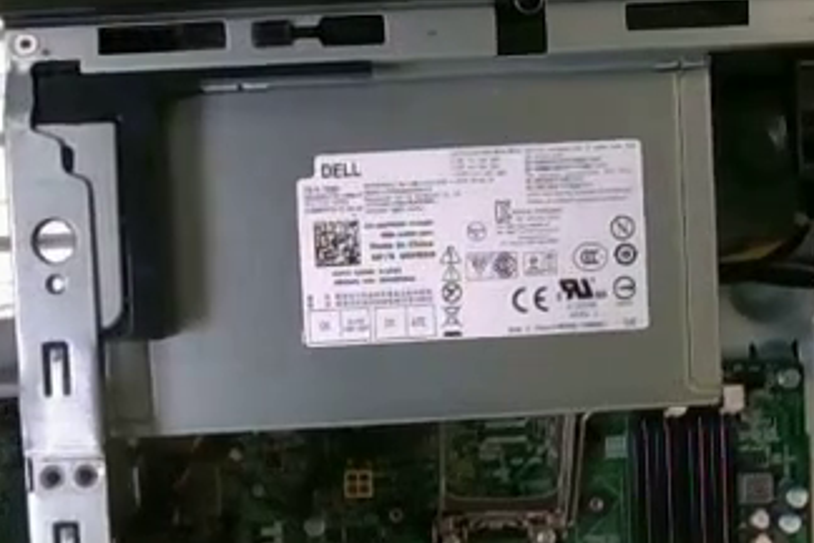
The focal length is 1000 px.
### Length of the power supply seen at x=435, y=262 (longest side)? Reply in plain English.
The overall length of the power supply seen at x=435, y=262 works out to 4.8 in.

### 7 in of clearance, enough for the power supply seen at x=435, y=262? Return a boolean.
True

